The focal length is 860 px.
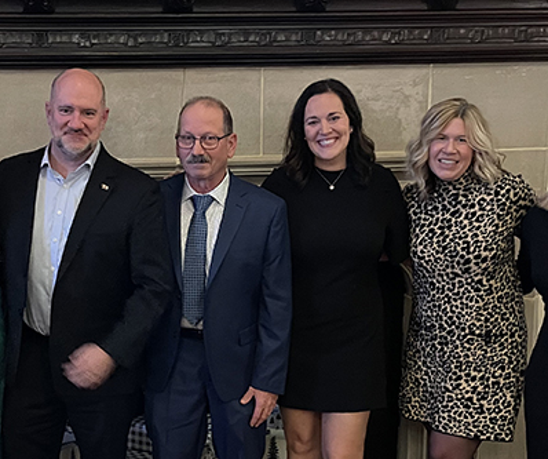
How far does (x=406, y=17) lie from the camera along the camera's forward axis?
3269 mm

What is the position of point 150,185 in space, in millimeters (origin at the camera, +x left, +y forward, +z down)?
(385, 2685, -136)

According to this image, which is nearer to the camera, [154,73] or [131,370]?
[131,370]

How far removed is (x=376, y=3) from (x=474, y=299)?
1.18 metres

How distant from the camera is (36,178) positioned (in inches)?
105

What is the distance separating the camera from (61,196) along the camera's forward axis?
2.65 meters

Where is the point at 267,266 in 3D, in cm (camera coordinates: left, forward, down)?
(2, 271, 12)

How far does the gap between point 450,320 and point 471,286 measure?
13cm

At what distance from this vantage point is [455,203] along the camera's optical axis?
2.85 m

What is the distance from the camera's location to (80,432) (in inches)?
107

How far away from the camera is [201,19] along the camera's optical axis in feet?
10.3

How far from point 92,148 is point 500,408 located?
156cm

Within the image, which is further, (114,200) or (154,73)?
(154,73)

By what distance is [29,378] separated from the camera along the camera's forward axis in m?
2.66

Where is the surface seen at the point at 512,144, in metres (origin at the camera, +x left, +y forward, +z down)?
(-0.93, 3.43, -0.33)

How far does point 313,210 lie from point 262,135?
59 centimetres

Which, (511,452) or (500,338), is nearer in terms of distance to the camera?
(500,338)

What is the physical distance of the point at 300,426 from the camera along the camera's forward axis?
289 centimetres

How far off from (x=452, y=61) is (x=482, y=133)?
2.12 ft

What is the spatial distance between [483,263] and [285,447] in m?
1.06

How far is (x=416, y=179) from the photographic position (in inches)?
115
